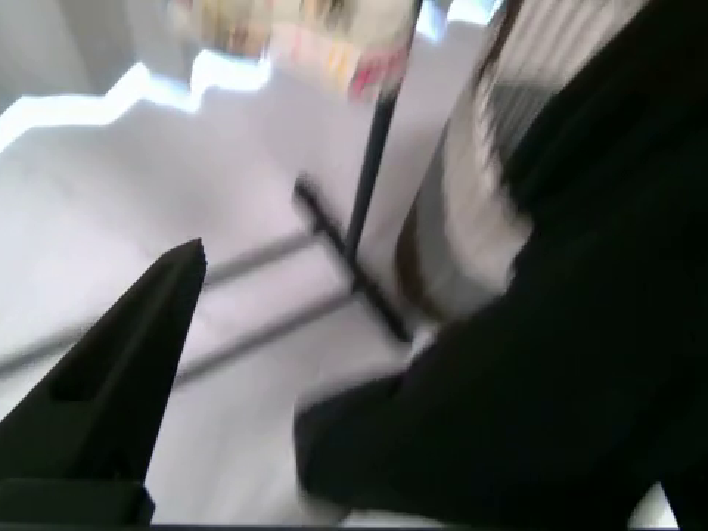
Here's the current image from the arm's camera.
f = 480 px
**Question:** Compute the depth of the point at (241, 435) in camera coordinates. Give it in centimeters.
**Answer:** 72.1

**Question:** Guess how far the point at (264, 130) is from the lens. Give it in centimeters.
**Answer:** 105.9

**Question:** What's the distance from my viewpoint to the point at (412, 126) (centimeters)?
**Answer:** 115.4

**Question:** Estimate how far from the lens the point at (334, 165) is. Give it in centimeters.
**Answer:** 104.7

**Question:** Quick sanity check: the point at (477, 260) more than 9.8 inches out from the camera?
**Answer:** Yep

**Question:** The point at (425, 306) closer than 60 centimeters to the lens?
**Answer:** Nope

